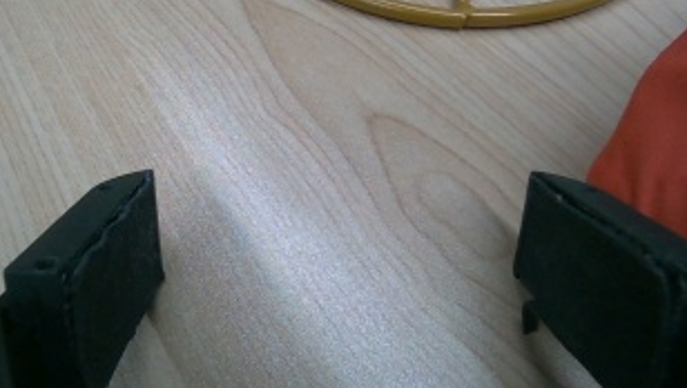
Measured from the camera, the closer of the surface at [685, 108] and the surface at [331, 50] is the surface at [685, 108].
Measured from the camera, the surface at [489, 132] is 4.8 inches away.
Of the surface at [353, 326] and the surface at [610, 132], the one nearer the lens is the surface at [353, 326].
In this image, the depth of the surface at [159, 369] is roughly 3.6 inches.
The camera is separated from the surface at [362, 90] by 4.9 inches.
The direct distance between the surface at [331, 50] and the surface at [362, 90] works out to 0.6 inches.
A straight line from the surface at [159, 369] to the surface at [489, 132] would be 3.6 inches long.
